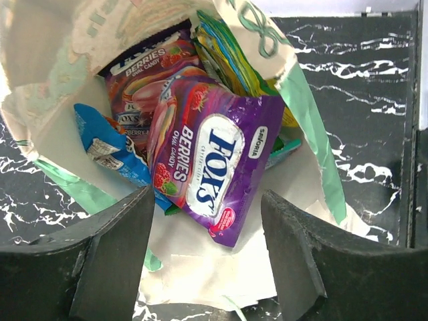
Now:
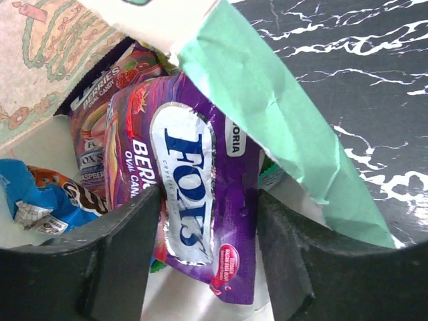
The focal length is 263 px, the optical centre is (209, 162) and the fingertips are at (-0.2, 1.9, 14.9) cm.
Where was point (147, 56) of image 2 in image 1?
[189, 46]
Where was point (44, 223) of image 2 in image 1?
[106, 159]
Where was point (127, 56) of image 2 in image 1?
[172, 42]
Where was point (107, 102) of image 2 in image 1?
[150, 76]
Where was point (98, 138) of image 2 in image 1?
[137, 103]
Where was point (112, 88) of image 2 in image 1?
[157, 66]
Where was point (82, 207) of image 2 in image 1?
[134, 153]
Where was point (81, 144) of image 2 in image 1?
[122, 105]
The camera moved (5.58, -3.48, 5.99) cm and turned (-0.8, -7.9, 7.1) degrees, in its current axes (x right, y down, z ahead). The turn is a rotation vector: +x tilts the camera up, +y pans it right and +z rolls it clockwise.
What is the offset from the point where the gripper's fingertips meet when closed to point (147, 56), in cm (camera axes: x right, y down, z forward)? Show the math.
Same point in image 1: (189, 46)
Lens distortion: small
Corrected for the turn = (189, 46) rotated by (0.8, 7.9, -7.1) degrees = (211, 43)
Parallax in x = 211 - 147 = 64 px
Pixels from centre = 211 - 209 = 2 px
Depth = (focal length * move right - pixels from centre * move ahead) / parallax = (263 * 5.58 - 2 * 5.99) / 64 = (1467.54 - 11.98) / 64 = 1455.56 / 64 = 22.7 cm
Right of the camera = (x - centre x) * depth / focal length = (147 - 209) * 22.7 / 263 = -5.4 cm
Down from the camera = (y - centre y) * depth / focal length = (56 - 162) * 22.7 / 263 = -9.1 cm
From the fingertips = (right, down, depth) - fingertips = (-5.4, -9.1, 22.7) - (-0.2, 1.9, 14.9) = (-5.2, -11.0, 7.8) cm
If I closed now, would that point be between the fingertips? no
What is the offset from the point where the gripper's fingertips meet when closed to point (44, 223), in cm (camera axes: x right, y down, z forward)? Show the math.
Same point in image 1: (106, 159)
Lens distortion: small
Corrected for the turn = (106, 159) rotated by (0.8, 7.9, -7.1) degrees = (146, 166)
Parallax in x = 146 - 44 = 102 px
Pixels from centre = 146 - 209 = -63 px
Depth = (focal length * move right - pixels from centre * move ahead) / parallax = (263 * 5.58 - (-63) * 5.99) / 102 = (1467.54 - (-377.37)) / 102 = 1844.91 / 102 = 18.1 cm
Right of the camera ~ -11.5 cm
Down from the camera ~ 4.3 cm
From the fingertips = (right, down, depth) - fingertips = (-11.5, 4.3, 18.1) - (-0.2, 1.9, 14.9) = (-11.3, 2.4, 3.2) cm
If I closed now, would that point be between the fingertips? no
